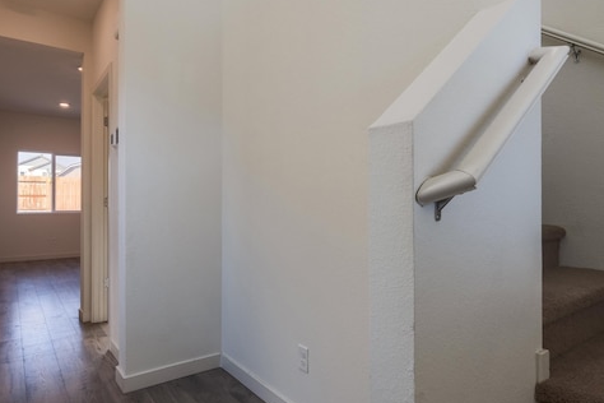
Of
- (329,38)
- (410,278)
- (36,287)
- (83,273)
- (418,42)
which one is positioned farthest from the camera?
(36,287)

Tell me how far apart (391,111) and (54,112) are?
7.77 metres

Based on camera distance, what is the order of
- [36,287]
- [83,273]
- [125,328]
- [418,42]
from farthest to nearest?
1. [36,287]
2. [83,273]
3. [125,328]
4. [418,42]

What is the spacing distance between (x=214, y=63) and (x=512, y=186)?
2.05 m

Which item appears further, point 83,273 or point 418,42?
point 83,273

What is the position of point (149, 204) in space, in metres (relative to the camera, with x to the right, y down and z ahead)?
(-0.95, 0.02, 2.23)

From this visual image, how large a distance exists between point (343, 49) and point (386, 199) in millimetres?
1058

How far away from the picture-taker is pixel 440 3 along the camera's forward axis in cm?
132

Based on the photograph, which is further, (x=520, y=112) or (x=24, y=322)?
(x=24, y=322)

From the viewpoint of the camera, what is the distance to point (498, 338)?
1.04 metres

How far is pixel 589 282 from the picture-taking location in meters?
1.60

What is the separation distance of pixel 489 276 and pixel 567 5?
1771mm

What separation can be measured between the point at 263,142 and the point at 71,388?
189 centimetres

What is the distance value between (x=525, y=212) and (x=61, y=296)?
4.92 meters

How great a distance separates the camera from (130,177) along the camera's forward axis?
2153mm

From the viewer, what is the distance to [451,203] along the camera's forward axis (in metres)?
0.89

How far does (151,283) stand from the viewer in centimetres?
222

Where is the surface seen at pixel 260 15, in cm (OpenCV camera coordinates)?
(-25, -109, 215)

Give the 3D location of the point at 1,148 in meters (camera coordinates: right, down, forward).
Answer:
(-5.63, -0.99, 6.53)

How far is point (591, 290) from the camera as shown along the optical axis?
1.48 metres

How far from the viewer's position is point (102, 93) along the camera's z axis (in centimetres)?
311

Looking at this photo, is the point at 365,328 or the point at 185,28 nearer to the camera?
the point at 365,328

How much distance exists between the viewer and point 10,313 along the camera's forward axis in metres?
3.63
